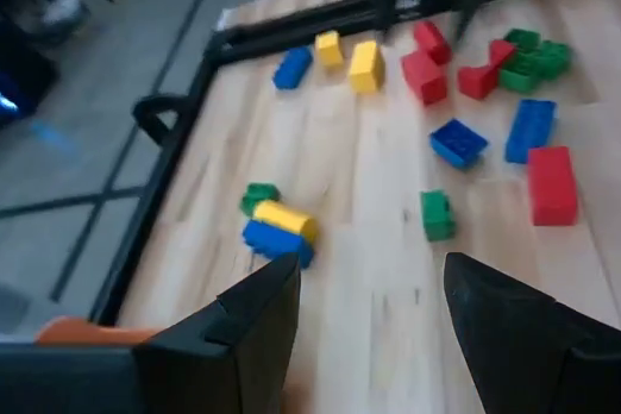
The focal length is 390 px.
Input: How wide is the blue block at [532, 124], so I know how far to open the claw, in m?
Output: 0.032 m
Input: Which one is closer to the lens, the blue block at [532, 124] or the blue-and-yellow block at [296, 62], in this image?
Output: The blue block
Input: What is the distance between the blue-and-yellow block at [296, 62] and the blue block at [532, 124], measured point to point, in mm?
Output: 324 mm
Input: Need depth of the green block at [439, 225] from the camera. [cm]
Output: 31.6 cm
